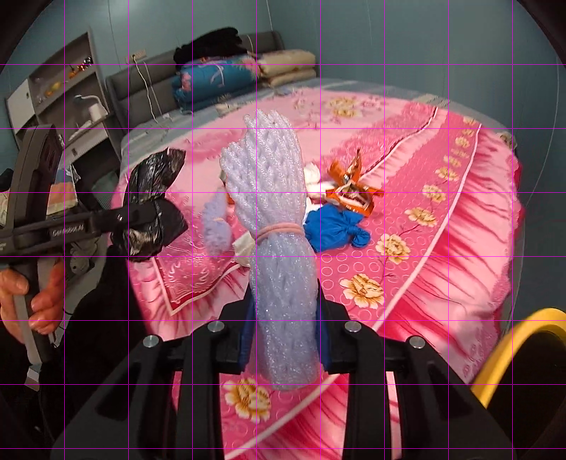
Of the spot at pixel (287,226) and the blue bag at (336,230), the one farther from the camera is the blue bag at (336,230).
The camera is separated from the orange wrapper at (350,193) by 32.6 centimetres.
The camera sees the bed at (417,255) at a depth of 25.5 centimetres.
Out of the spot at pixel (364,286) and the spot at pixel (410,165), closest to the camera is the spot at pixel (364,286).
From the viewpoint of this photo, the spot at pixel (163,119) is 136.5 centimetres away.
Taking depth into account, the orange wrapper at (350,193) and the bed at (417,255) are 14.0 centimetres apart.
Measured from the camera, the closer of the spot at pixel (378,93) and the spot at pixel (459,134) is the spot at pixel (459,134).
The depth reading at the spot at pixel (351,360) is 6.7 centimetres.
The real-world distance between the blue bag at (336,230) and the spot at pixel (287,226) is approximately 17.0 centimetres.
